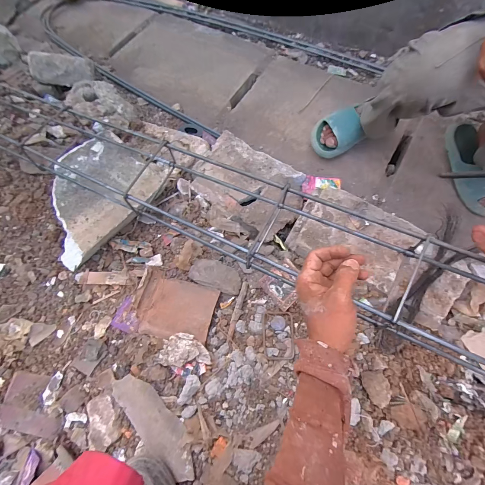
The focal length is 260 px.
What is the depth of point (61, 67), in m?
0.83
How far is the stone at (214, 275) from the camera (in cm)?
58.0
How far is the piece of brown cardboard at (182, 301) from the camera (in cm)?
54.8
